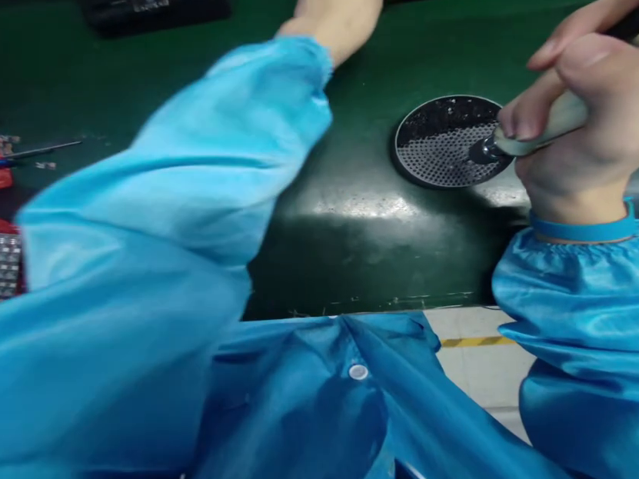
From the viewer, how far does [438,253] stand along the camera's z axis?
257 millimetres

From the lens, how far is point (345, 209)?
0.845 ft

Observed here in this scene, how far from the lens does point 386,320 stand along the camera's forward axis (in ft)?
1.31

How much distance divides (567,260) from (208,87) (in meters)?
0.28

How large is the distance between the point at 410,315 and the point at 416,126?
396 millimetres

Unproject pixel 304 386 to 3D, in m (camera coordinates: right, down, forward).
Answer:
(-0.015, 0.183, 0.238)

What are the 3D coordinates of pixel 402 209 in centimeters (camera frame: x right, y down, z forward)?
(8.8, -4.3, 25.4)

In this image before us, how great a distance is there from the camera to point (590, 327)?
0.20 m

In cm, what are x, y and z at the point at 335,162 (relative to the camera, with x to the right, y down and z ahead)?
(1.7, -11.1, 25.6)

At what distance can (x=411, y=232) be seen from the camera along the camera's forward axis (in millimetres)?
256

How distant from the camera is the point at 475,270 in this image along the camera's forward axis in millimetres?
258

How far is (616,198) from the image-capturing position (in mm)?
153

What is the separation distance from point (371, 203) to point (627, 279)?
7.70 inches

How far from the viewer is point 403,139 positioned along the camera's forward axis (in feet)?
0.77

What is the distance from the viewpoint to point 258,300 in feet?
0.90

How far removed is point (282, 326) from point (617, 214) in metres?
0.37
